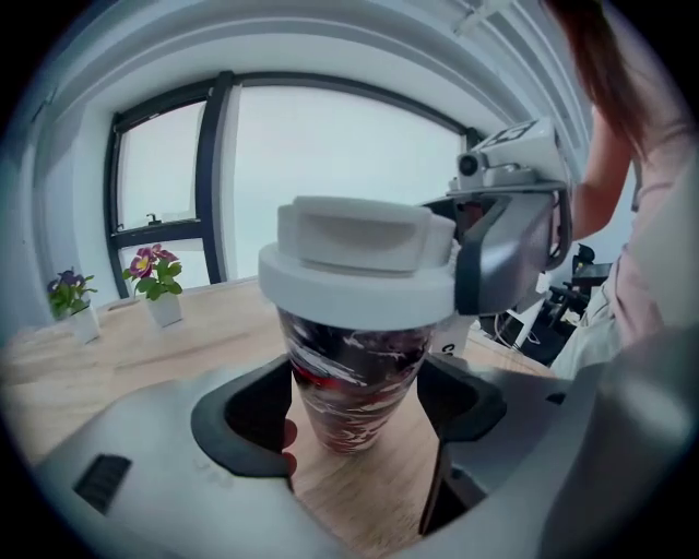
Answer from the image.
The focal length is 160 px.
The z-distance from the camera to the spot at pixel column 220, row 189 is 68.4 cm.
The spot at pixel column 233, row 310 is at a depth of 30.2 cm.
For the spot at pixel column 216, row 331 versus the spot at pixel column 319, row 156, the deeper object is the spot at pixel column 319, row 156.
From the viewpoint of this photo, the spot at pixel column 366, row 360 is 6.1 cm away.
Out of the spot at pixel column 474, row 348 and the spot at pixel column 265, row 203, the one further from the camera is the spot at pixel column 265, row 203.
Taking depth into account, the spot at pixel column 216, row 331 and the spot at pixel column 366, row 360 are 30.7 cm apart.
